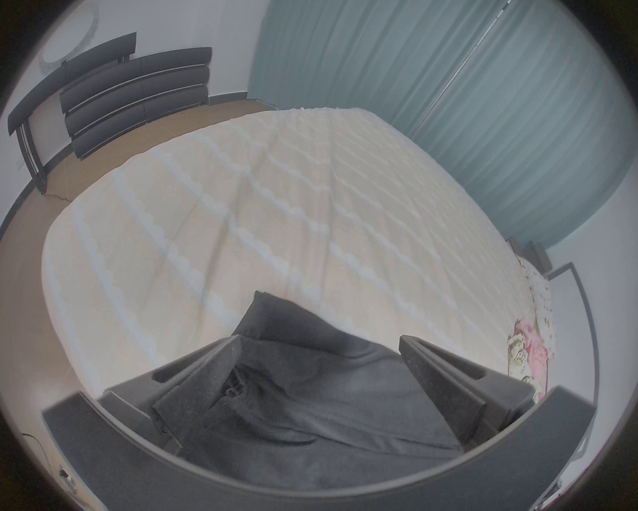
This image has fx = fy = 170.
What depth does the camera see point [343, 357] at?
A. 16 centimeters
B. 29 centimeters
C. 54 centimeters
D. 98 centimeters
A. 16 centimeters
Depth estimate for point [336, 245], please.
A. 63 centimeters
B. 14 centimeters
C. 23 centimeters
D. 38 centimeters
C. 23 centimeters
Give an estimate of the distance between point [428, 151] and point [270, 138].
A. 134 centimeters
B. 223 centimeters
A. 134 centimeters
I need to know: is point [270, 138] nearer the camera than point [255, 298] is?
A. Yes
B. No
B. No
What's the front-to-back distance from point [394, 379] to point [428, 151], relative to the camera?
A. 13 centimeters
B. 90 centimeters
C. 47 centimeters
D. 24 centimeters
B. 90 centimeters
